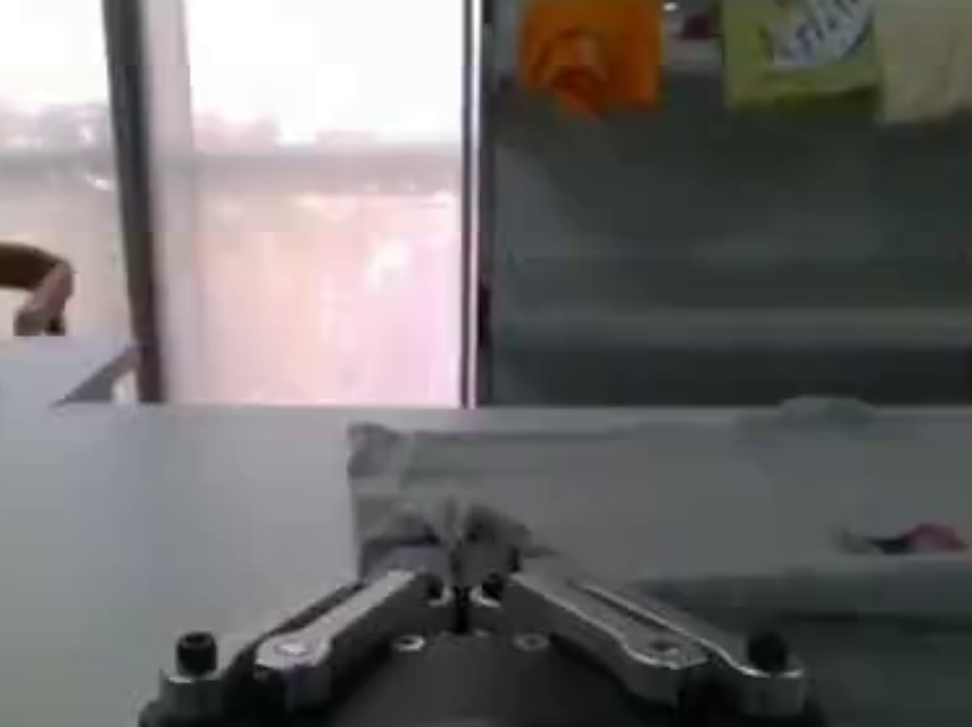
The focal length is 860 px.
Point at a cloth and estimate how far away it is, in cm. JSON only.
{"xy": [592, 35], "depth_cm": 108.7}
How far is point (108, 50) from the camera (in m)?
1.732
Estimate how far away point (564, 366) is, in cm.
157.5
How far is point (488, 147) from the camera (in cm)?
104.4
